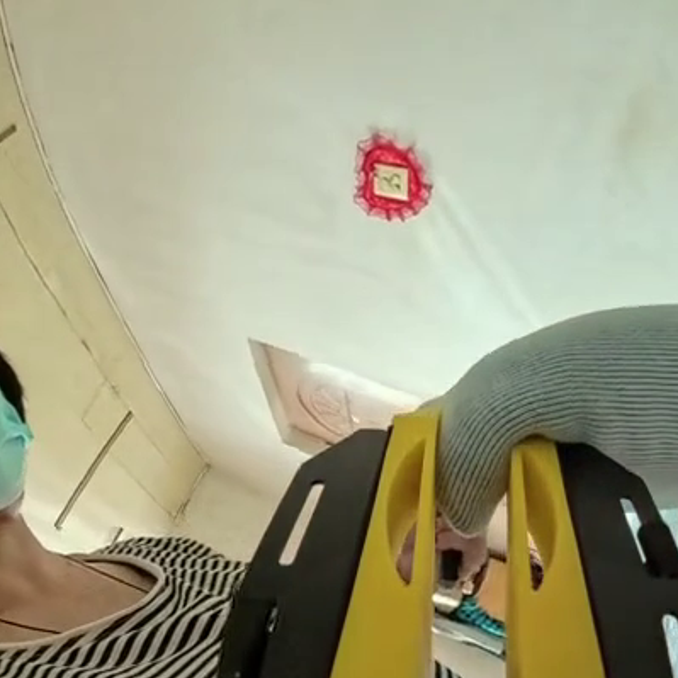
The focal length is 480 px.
**Question:** hey which is further back, the spot at pixel (140, 401) or the spot at pixel (170, 502)
**Answer:** the spot at pixel (170, 502)

**Question:** Distance from the spot at pixel (140, 401) to the spot at pixel (170, 502)? Round it.
**Answer:** 100 centimetres

**Question:** Is the spot at pixel (143, 332) at less than 430 centimetres from the camera?
**Answer:** yes

**Question:** Measure the straight-line distance from the spot at pixel (99, 403) to the spot at pixel (196, 485). Round it.
**Answer:** 139 centimetres

**Question:** Checking: how far is the spot at pixel (519, 248) from the spot at pixel (135, 391)? Round it.
**Answer:** 270 centimetres

**Question:** Is the spot at pixel (196, 485) farther from the camera than the spot at pixel (519, 248), or is it the other way around?
**Answer:** the spot at pixel (196, 485)

**Question:** How far does the camera sit from the spot at pixel (99, 403)? Round it.
**Answer:** 286 centimetres

